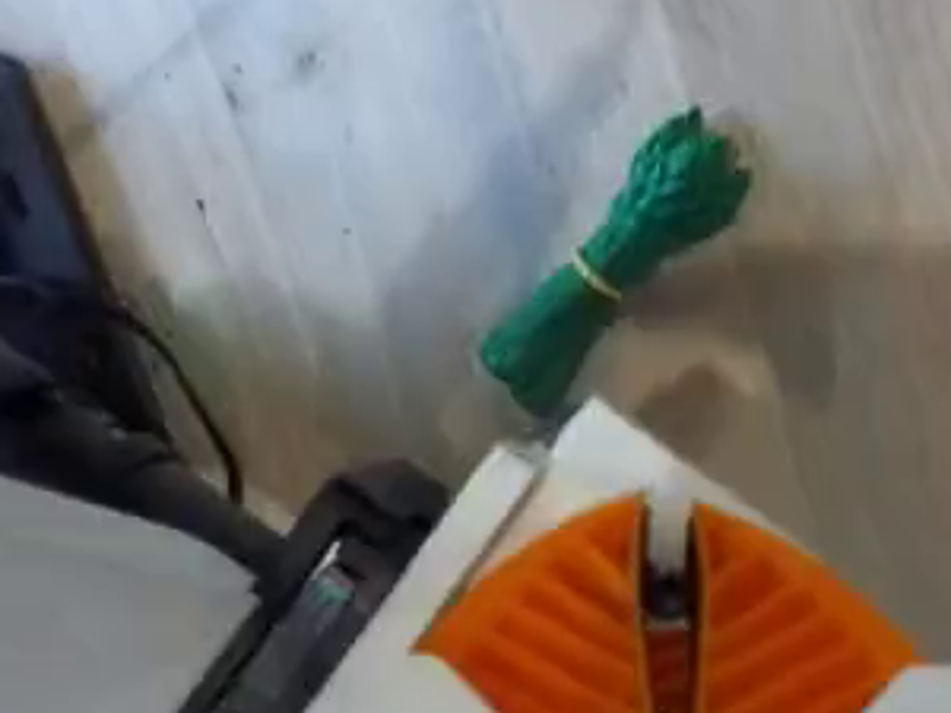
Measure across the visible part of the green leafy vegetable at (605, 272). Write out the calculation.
Real size ≈ 9.8 cm
Endpoints: (505, 385), (727, 137)
Size in the image = √((727 − 505)² + (385 − 137)²) = 333 px
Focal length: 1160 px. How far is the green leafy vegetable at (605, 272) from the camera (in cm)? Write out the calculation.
Distance = focal length × real size / size in the image = 1160 × 9.8 / 333 = 34.1 cm
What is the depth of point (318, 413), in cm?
38.4
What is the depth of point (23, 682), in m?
0.159
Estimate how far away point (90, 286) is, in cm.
37.4
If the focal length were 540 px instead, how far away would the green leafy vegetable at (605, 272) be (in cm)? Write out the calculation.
Distance = focal length × real size / size in the image = 540 × 9.8 / 333 = 15.9 cm
